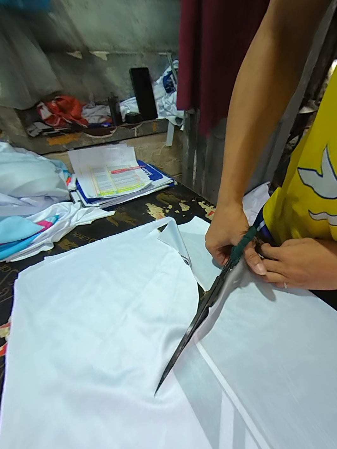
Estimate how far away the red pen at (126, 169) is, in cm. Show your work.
Edge pixels: (110, 172), (141, 167)
Actual size parallel to the image plane: about 12.4 cm
Size in pixels = sqrt((141 - 110)^2 + (172 - 167)^2) = 31 px
Focal length: about 180 px
Distance = focal length * actual size / size in pixels = 180 * 12.4 / 31 = 72.0 cm
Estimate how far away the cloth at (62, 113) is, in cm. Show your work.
Edge pixels: (37, 111), (82, 109)
Actual size parallel to the image plane: about 15.0 cm
Size in pixels = sqrt((82 - 37)^2 + (111 - 109)^2) = 45 px
Distance = focal length * actual size / size in pixels = 180 * 15.0 / 45 = 60.0 cm
